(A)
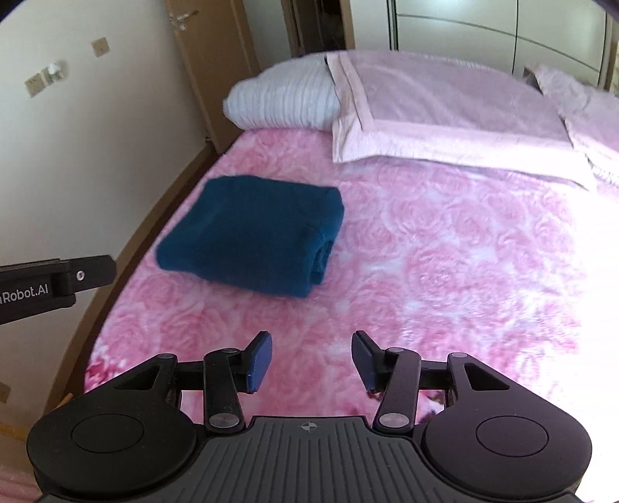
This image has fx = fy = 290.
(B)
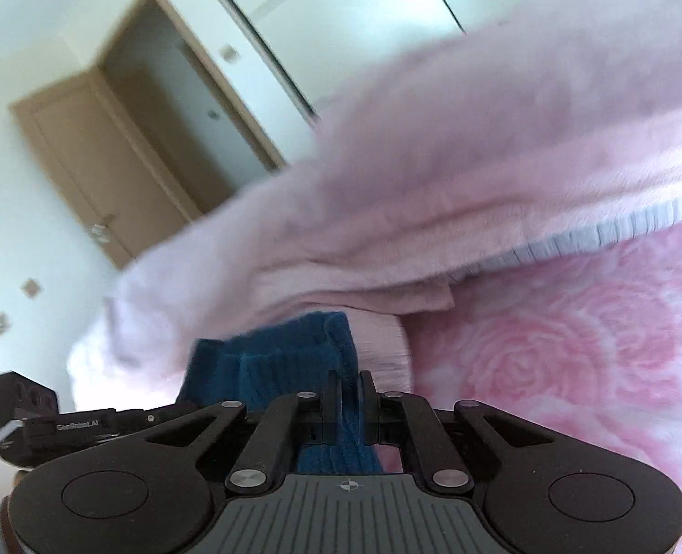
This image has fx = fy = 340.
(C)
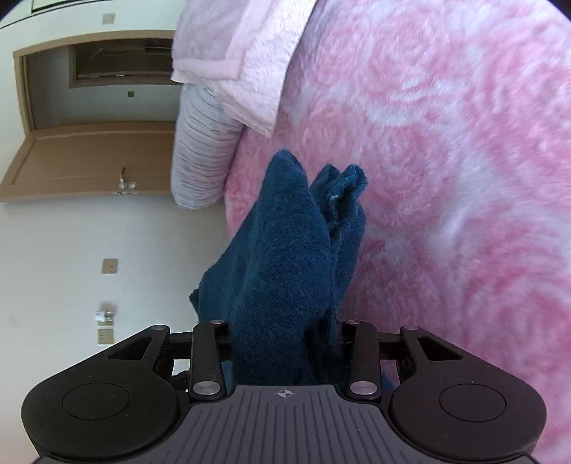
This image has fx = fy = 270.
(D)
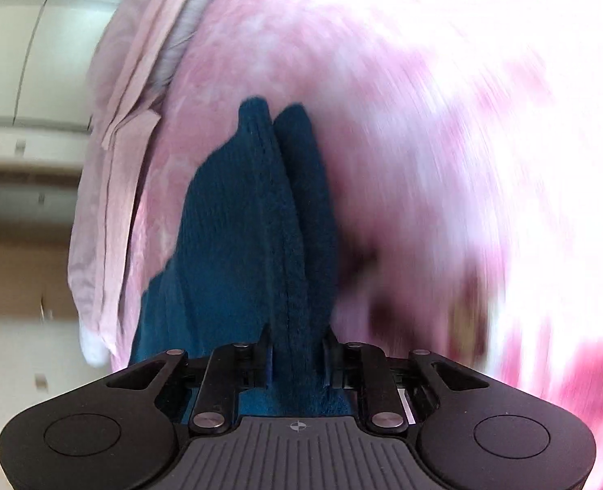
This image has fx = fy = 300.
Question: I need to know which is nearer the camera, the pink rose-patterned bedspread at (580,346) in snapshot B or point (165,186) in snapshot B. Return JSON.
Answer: {"estimate": "pink rose-patterned bedspread at (580,346) in snapshot B"}

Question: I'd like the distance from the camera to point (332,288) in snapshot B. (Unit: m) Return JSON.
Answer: {"estimate_m": 0.306}

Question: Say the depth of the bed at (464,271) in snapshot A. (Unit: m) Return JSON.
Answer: {"estimate_m": 0.416}

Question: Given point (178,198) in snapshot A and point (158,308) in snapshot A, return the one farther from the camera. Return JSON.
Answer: {"estimate": "point (178,198) in snapshot A"}

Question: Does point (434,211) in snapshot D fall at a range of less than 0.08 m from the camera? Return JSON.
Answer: {"estimate": false}

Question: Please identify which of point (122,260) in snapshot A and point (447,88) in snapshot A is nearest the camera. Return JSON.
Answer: {"estimate": "point (447,88) in snapshot A"}

